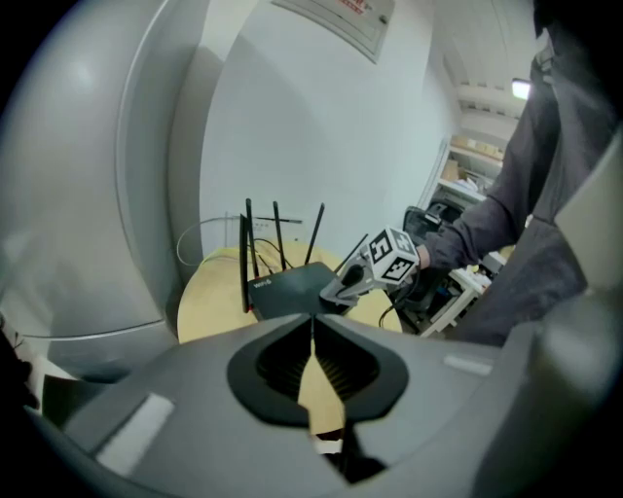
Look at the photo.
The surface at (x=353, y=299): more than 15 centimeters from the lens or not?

Yes

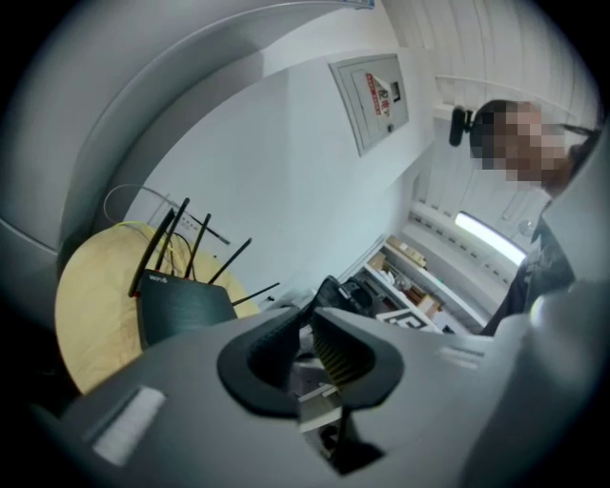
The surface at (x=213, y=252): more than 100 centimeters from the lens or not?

No

